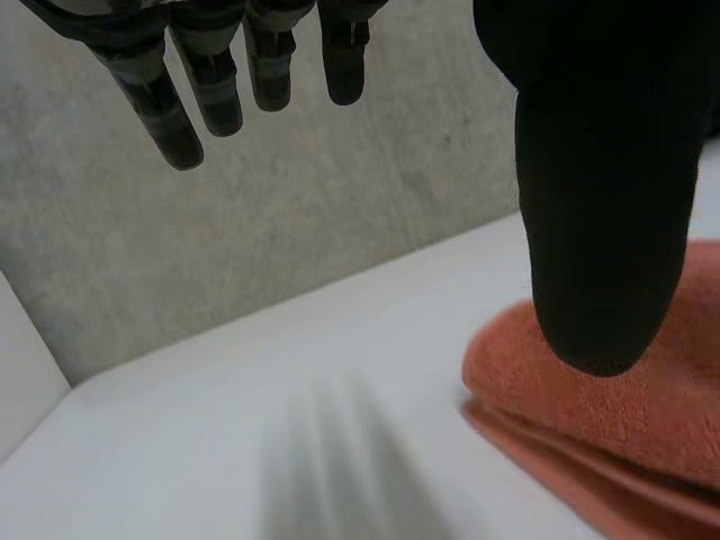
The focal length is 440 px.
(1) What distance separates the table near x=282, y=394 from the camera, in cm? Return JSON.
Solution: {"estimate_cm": 41.1}
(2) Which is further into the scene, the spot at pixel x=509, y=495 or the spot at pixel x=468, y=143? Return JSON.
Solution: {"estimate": "spot at pixel x=468, y=143"}
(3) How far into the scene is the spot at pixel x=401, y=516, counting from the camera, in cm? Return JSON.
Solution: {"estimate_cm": 23.7}
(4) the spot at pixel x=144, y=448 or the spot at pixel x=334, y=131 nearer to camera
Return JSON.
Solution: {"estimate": "spot at pixel x=144, y=448"}
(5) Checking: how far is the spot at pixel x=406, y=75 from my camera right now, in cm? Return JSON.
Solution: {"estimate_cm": 65.8}
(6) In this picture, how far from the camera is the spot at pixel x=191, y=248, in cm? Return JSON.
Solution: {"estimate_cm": 65.1}
